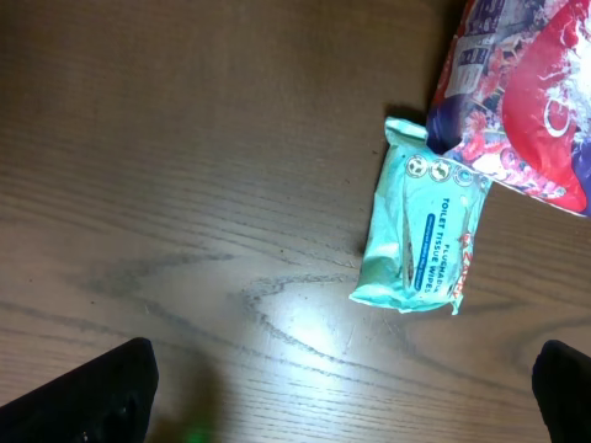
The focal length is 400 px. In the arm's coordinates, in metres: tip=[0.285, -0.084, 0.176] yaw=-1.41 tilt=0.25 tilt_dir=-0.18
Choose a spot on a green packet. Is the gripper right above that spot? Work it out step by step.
Green packet: pixel (431, 192)
Where the gripper would land: (319, 210)
Gap right in the image: about 0.068 m
Gap up in the image: about 0.018 m
Image right, in the arm's axes = (cos(yaw), sin(yaw)) = (cos(-1.41), sin(-1.41)) = (0.160, -0.987)
Image up, in the arm's axes = (-sin(yaw), cos(yaw)) = (0.987, 0.160)
Move = gap right * image right + gap up * image up = 0.068 * (0.160, -0.987) + 0.018 * (0.987, 0.160) = (0.029, -0.064) m
New position = tip + move = (0.285, -0.084) + (0.029, -0.064) = (0.314, -0.148) m
Distance to move = sqrt(0.029^2 + (-0.064)^2) = 0.070 m
Lined up (within 0.02 m)? 0.070 >= 0.02, so no
